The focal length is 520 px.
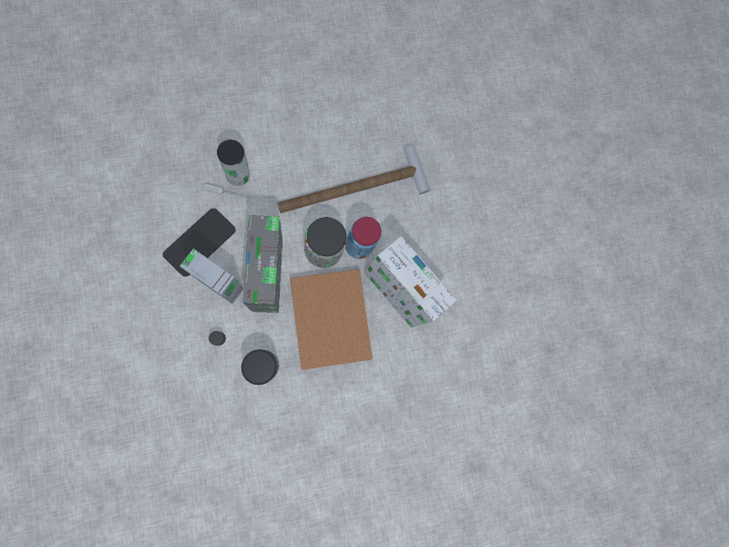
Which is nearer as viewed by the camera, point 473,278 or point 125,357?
point 125,357

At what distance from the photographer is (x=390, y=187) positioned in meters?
1.185

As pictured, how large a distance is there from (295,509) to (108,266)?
631 millimetres

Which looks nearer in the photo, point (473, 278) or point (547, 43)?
point (473, 278)

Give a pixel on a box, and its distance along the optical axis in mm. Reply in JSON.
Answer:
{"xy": [409, 283], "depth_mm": 950}

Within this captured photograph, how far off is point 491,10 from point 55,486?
4.716 feet

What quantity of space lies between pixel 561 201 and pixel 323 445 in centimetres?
78.2

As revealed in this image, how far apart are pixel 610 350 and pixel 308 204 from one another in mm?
766

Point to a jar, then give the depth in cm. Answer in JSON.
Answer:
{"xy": [363, 237], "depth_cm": 100.9}

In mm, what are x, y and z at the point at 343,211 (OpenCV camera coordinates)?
(-46, -140, 1162)

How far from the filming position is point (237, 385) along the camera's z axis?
1.074m

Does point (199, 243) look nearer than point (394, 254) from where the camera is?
No

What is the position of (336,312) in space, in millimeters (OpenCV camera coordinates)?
(-58, 81, 1084)

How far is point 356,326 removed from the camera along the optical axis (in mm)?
1085

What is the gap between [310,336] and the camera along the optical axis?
1069 millimetres

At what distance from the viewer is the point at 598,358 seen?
3.880 feet

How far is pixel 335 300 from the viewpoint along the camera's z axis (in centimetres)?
108.8

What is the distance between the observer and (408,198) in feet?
3.891

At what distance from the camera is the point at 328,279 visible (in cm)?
109.3
